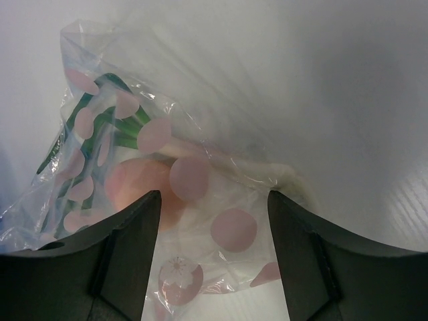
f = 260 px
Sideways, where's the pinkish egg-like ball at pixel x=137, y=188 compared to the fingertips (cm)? 5 cm to the left.
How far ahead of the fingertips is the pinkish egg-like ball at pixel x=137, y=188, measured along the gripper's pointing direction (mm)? 13 mm.
